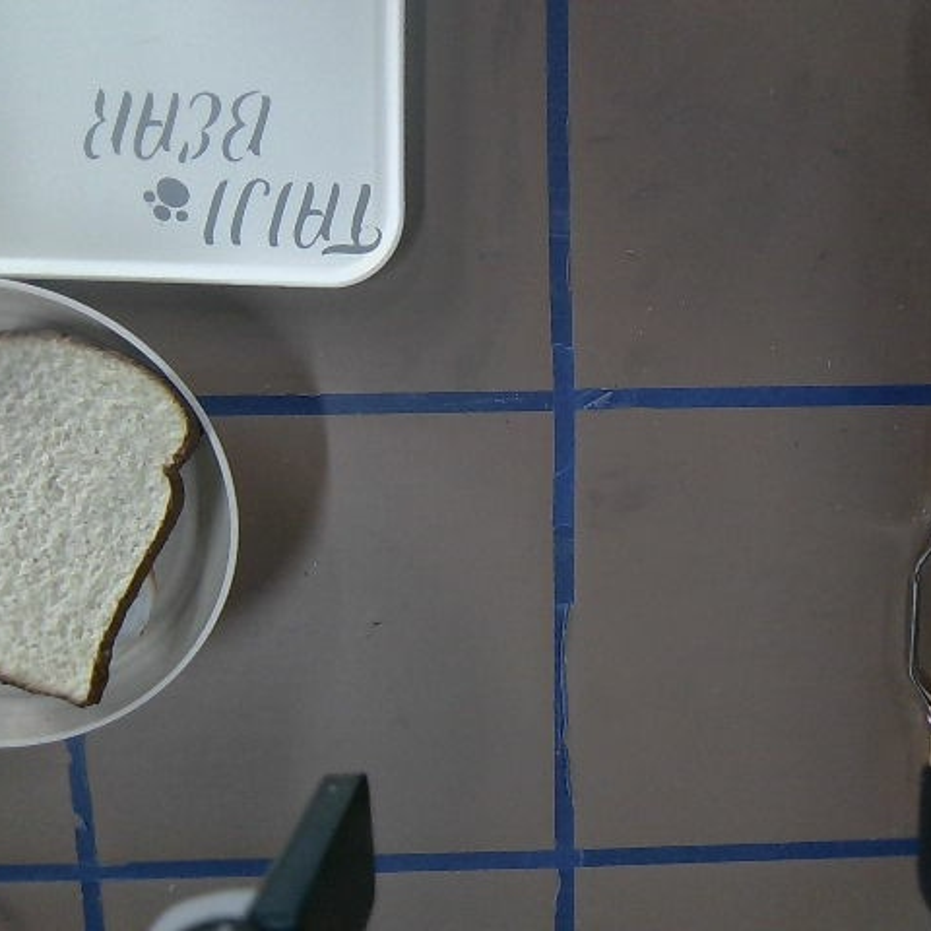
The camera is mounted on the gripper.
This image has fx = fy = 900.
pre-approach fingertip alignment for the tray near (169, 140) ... 196 millimetres to the left; 182 millimetres up
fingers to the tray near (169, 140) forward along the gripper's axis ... 264 millimetres
